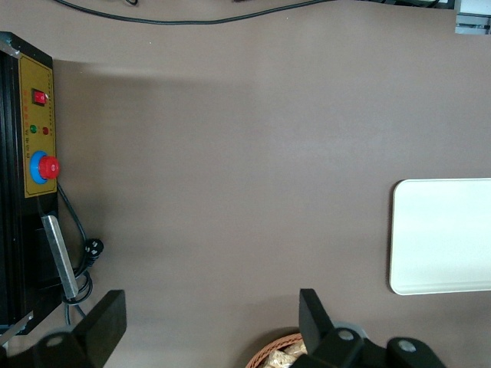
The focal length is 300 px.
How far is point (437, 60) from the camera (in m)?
0.62
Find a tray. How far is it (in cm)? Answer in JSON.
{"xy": [440, 236], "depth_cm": 65.1}
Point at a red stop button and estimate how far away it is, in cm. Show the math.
Position in the image: (47, 167)
Edge pixels: (49, 156), (49, 179)
Span in the image = 179 - 156 = 23 px
True span ≈ 3.8 cm
Depth = focal length × true span / span in the image = 300 × 3.8 / 23 = 49.6 cm
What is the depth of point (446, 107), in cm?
62.7
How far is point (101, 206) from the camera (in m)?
0.57
